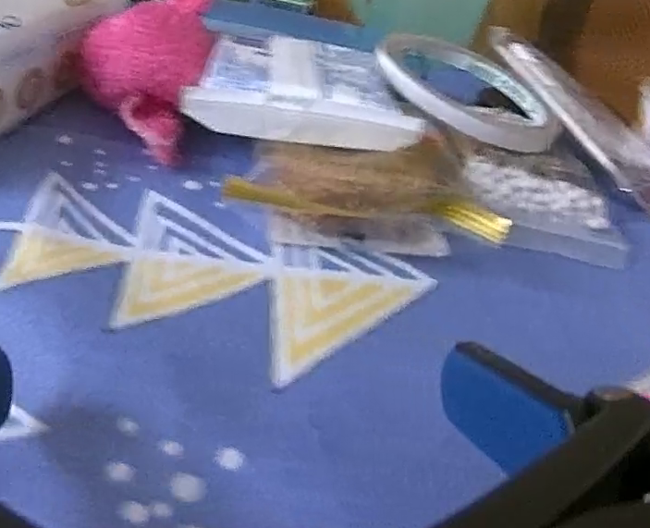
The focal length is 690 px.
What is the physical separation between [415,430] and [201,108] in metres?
0.123

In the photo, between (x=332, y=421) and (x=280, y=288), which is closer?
(x=332, y=421)

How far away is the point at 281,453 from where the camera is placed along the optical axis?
16.3 cm

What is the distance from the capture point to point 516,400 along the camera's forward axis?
4.60 inches

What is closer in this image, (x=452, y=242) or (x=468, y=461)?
(x=468, y=461)

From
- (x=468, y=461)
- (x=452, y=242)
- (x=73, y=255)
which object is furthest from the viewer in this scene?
(x=452, y=242)

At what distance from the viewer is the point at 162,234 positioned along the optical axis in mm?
222

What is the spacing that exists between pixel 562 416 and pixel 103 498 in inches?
3.87

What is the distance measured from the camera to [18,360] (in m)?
0.163

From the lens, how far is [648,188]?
30.6 centimetres

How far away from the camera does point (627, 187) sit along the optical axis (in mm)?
300

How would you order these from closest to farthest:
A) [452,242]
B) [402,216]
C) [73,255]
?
[73,255] < [402,216] < [452,242]

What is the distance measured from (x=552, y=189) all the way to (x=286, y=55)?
121 mm

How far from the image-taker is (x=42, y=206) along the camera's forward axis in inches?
8.48

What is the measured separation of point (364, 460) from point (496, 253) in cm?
11.9

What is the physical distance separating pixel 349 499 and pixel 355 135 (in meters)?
0.122

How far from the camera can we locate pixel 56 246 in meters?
0.201

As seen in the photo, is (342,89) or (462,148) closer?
(342,89)

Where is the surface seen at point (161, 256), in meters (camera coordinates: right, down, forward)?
(-0.051, -0.002, 0.213)

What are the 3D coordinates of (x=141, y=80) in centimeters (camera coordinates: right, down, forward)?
(-6.9, -6.9, 24.6)

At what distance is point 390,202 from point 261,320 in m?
0.062

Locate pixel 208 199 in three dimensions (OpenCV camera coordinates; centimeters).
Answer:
(-4.2, -2.3, 24.4)

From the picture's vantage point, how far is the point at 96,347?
0.173 meters
